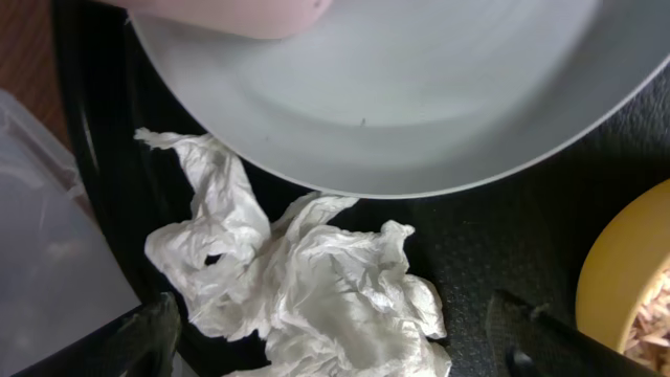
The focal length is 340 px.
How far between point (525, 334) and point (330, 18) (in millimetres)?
118

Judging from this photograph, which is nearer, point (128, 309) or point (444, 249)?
point (444, 249)

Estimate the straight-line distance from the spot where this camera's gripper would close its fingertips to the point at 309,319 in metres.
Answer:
0.027

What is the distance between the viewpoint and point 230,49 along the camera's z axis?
135 mm

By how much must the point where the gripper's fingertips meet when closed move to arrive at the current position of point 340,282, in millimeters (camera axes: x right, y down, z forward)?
(2, -1, 25)

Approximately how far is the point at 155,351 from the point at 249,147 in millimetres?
71

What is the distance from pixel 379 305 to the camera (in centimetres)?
12.0

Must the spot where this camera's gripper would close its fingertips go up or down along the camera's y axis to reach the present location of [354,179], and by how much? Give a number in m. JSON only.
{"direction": "up", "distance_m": 0.037}

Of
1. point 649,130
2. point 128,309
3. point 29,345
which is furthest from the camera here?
point 29,345

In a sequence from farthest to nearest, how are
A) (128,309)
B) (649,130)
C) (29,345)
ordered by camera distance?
(29,345) → (128,309) → (649,130)

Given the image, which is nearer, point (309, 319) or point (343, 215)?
point (309, 319)

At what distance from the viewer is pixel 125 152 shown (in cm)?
15.0

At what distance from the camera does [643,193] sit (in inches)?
4.59

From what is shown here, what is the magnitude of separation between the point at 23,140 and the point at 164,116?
79mm

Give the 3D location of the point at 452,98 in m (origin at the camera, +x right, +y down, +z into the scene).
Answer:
(0.042, -0.033, 0.123)

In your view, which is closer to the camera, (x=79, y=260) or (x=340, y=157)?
(x=340, y=157)

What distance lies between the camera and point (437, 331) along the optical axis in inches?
5.11

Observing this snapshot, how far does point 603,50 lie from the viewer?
10.4cm

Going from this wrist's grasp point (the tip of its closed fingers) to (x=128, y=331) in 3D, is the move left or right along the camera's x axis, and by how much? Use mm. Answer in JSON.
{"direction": "left", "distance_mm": 44}

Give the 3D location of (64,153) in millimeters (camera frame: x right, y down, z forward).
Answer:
(-129, -17, 160)

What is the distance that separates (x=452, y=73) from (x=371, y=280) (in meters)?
0.080

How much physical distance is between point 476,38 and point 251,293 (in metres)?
0.119

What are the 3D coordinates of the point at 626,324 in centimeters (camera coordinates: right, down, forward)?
(6.8, 3.1, 7.9)

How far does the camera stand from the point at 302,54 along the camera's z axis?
0.429 ft

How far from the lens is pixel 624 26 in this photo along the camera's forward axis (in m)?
0.102

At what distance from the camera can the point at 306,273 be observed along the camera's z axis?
0.391 feet
